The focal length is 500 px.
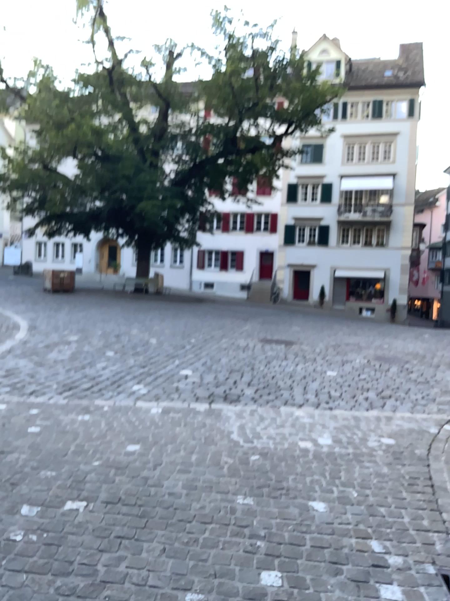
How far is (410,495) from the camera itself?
3.18 m

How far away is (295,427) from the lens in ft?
14.4

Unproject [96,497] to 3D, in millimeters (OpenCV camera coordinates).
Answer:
(-723, 1149, 2850)

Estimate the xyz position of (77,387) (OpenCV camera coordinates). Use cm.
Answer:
(-142, 90, 489)

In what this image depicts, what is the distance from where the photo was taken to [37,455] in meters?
3.37

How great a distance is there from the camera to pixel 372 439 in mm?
4152

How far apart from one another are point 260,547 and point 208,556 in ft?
0.92

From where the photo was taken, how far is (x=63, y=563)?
2217mm

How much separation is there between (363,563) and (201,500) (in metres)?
0.95

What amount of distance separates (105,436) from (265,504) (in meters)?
1.45

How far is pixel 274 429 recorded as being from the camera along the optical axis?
14.1 ft

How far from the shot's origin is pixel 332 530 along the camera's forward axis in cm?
269

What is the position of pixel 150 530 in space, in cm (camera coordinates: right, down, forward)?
(-37, 119, 254)

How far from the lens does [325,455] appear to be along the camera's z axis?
377 centimetres

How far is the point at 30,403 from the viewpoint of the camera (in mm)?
4324
